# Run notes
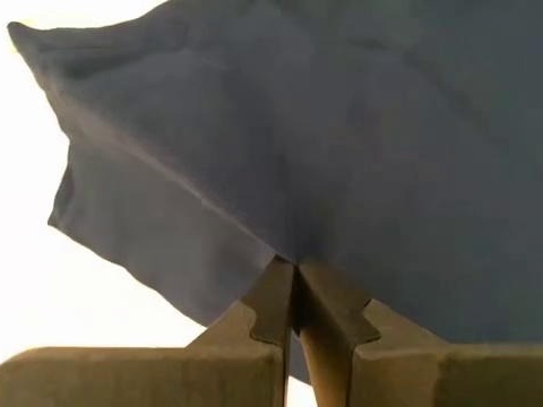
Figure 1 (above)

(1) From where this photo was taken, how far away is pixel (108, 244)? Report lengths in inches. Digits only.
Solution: 7.1
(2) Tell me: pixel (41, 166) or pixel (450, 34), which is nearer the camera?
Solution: pixel (450, 34)
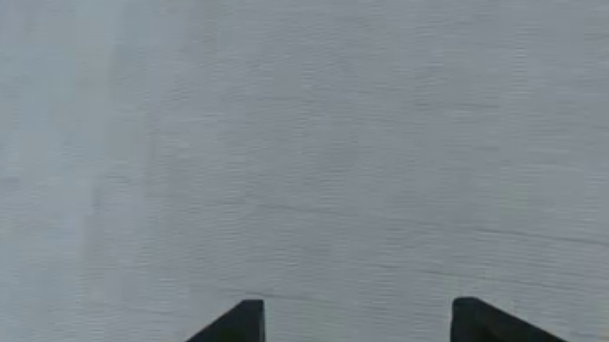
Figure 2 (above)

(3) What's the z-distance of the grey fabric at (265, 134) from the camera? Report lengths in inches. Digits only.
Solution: 6.6
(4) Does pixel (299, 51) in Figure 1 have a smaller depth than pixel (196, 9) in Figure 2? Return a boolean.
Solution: true
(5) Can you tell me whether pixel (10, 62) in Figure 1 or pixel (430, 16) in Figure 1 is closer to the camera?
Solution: pixel (430, 16) in Figure 1
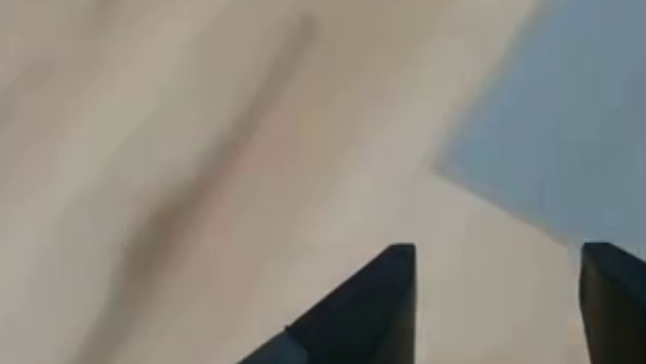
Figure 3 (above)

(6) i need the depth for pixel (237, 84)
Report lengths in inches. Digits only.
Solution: 10.9
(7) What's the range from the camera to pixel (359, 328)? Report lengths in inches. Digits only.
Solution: 2.9
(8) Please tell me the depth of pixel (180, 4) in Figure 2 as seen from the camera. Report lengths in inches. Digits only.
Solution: 6.9
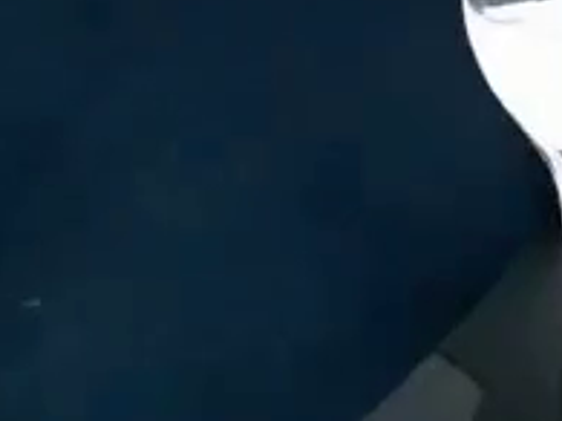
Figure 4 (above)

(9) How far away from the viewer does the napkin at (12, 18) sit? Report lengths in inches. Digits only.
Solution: 4.5
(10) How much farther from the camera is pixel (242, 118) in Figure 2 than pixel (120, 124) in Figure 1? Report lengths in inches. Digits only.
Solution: 0.9
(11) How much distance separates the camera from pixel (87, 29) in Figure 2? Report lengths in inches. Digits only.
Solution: 7.0
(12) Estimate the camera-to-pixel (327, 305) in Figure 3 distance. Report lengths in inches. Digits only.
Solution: 3.2
